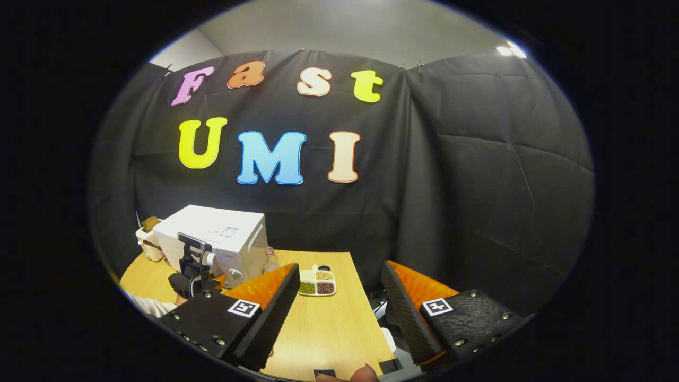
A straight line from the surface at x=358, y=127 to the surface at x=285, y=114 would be 38.9 cm long.
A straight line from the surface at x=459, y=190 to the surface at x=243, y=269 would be 80.0 cm long.
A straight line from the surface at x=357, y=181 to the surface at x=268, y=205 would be 48.9 cm long.
